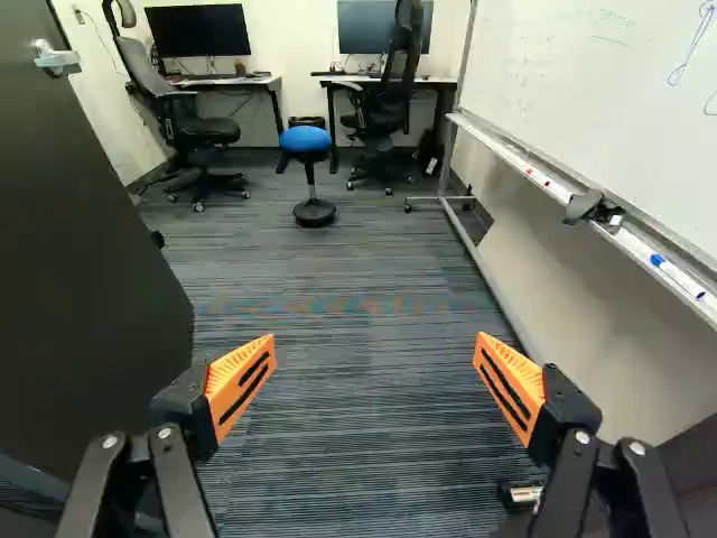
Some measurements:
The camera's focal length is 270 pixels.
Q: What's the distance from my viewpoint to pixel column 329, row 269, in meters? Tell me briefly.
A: 1.57 m.
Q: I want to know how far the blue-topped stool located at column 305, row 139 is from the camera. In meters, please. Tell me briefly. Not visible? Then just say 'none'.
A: About 1.56 m from the camera.
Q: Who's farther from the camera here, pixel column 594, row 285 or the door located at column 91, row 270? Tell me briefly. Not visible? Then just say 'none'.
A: Pixel column 594, row 285.
